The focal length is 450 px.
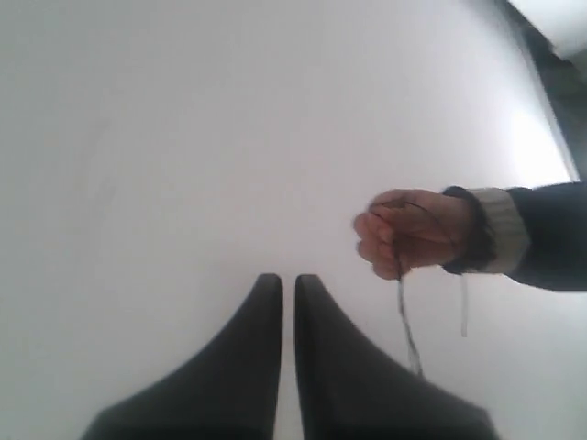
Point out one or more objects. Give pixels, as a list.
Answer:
- light cuff [503,230]

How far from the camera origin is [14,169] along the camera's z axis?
0.565m

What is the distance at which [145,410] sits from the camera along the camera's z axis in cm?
5.4

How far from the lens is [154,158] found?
0.676m

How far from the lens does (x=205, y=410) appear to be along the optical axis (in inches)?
2.16
